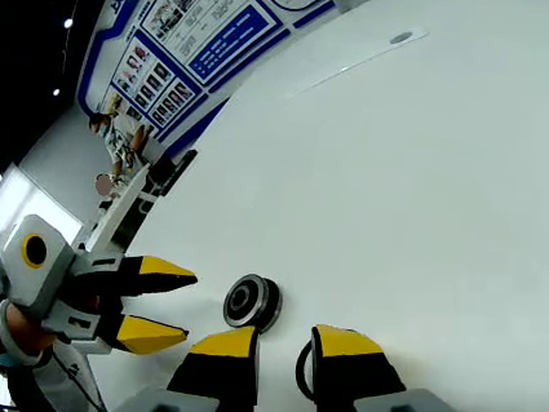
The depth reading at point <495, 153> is thirteen centimetres.
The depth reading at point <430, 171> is sixteen centimetres.
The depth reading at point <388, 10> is forty-eight centimetres.
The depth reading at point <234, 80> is two hundred forty-seven centimetres.
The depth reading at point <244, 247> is twenty-six centimetres.
